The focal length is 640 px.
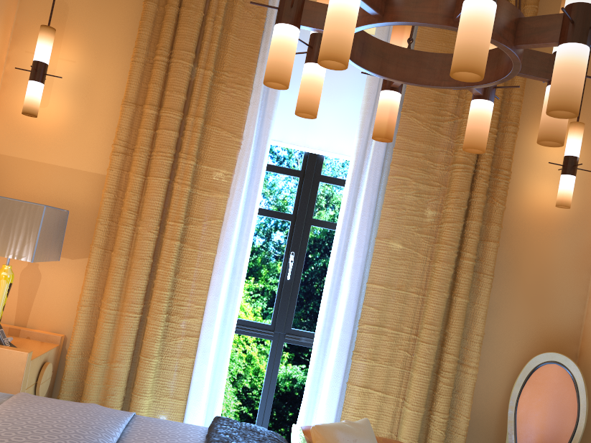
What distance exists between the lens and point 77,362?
3.67 m

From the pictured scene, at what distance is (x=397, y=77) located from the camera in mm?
2450

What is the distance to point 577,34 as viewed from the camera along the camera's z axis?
1826 mm

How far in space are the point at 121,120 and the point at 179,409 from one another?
5.72ft

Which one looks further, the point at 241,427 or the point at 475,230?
the point at 475,230

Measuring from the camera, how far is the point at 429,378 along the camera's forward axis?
3821 millimetres

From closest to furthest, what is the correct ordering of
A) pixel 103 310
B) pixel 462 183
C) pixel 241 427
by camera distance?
pixel 241 427, pixel 103 310, pixel 462 183

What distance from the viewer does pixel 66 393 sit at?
3.63 meters

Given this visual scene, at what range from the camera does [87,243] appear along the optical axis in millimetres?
3878

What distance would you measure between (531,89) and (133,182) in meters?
2.60

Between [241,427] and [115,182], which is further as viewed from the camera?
[115,182]

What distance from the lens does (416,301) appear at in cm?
392

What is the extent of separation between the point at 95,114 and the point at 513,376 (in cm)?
312

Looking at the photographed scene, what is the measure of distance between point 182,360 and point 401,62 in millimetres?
2220

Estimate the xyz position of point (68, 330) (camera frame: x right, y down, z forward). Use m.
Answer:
(-1.38, 0.67, 3.85)

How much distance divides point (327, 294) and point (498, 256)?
3.78ft

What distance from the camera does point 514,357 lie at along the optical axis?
4.10 m

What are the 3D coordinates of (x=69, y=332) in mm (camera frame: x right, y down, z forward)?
(-1380, 675, 3845)

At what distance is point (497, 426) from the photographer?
407cm

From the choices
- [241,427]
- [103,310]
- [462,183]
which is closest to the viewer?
[241,427]

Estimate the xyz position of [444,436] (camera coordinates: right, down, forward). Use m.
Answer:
(0.90, 1.30, 3.84)

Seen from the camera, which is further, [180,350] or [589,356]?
[589,356]

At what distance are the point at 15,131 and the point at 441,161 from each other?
2.63 m
